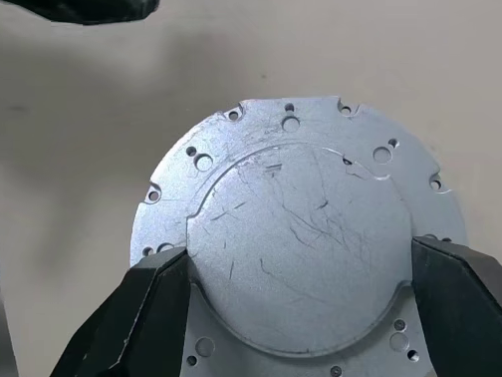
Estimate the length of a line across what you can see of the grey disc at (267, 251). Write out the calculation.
Real size ≈ 7.3 cm
Endpoints: (137, 215), (411, 291)
Apparent size = sqrt((411 - 137)^2 + (291 - 215)^2) = 284 px
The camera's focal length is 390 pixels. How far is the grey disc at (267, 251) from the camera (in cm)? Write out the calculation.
Depth = focal length * real size / apparent size = 390 * 7.3 / 284 = 10.0 cm
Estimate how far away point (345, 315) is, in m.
0.094
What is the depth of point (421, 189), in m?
0.101
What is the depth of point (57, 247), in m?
0.159
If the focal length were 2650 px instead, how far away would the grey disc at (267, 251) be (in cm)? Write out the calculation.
Depth = focal length * real size / apparent size = 2650 * 7.3 / 284 = 68.1 cm
